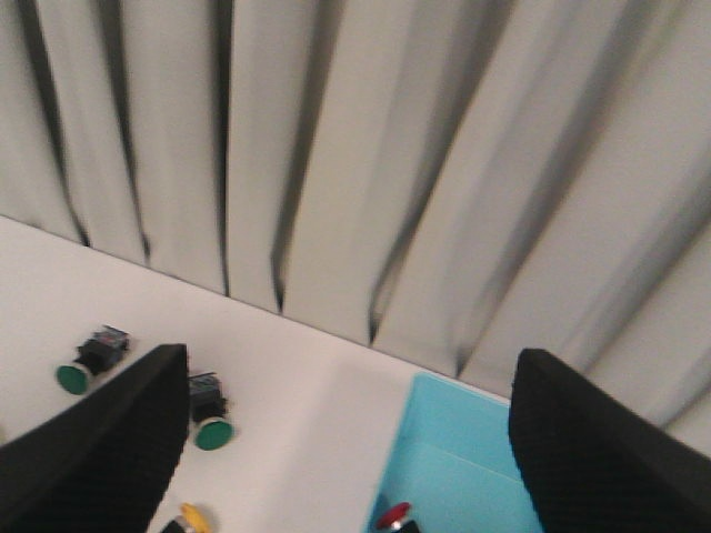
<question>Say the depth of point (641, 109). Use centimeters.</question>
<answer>approx. 42.5 cm</answer>
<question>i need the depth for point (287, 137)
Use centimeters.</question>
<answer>approx. 54.1 cm</answer>
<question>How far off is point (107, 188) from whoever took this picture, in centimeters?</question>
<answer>approx. 65.7 cm</answer>
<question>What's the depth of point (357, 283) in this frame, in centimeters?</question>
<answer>approx. 62.7 cm</answer>
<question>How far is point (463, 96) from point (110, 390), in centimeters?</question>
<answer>approx. 45.4 cm</answer>
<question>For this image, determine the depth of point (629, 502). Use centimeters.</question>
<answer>approx. 7.3 cm</answer>
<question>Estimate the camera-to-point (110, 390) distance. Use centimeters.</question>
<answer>approx. 9.0 cm</answer>
